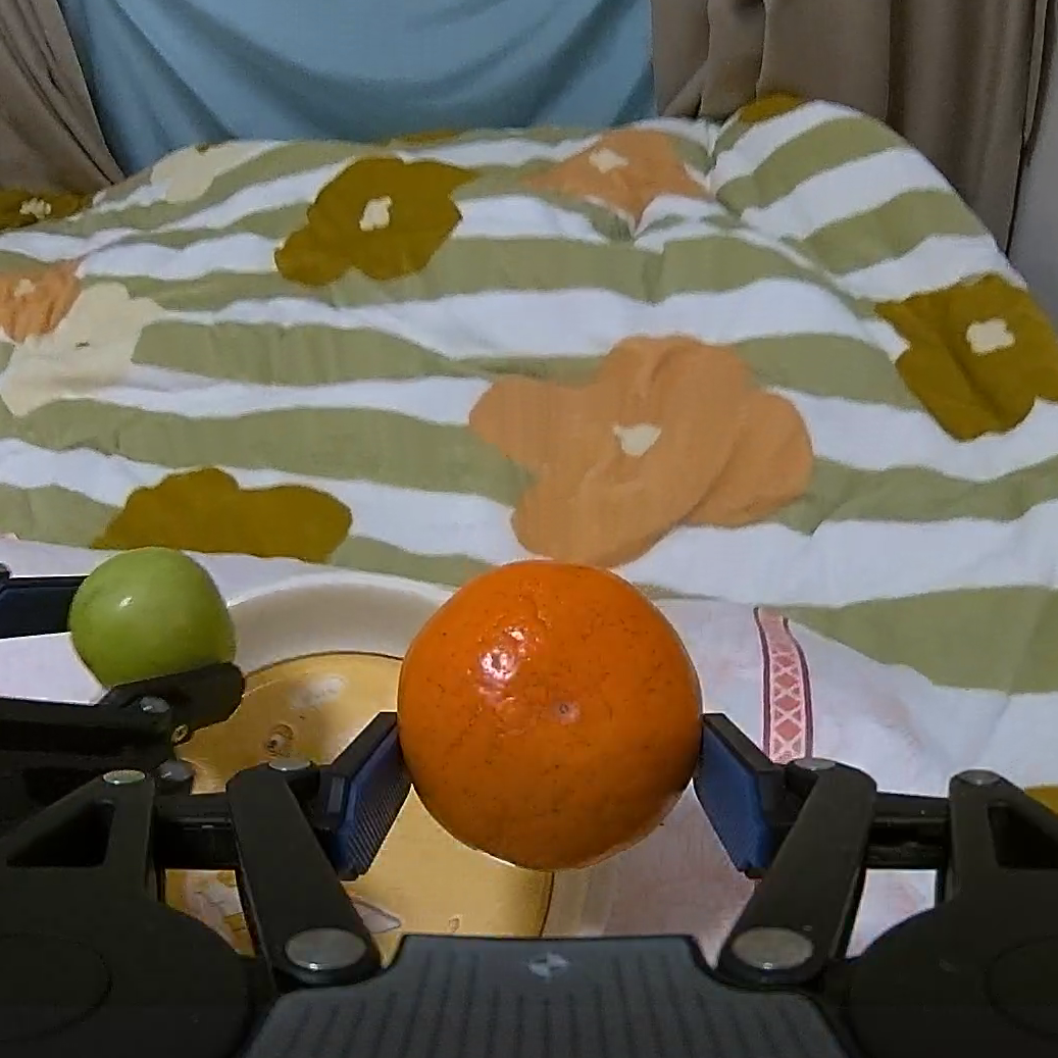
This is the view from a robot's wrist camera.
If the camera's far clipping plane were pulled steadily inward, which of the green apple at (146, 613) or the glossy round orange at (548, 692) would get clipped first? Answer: the green apple
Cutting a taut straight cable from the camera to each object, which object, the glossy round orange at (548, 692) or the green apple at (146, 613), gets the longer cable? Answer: the green apple
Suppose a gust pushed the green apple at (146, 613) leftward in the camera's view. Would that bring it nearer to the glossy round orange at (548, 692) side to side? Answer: no
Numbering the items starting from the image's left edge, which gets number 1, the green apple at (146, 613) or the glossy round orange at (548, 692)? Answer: the green apple
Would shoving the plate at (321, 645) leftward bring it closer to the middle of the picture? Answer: no
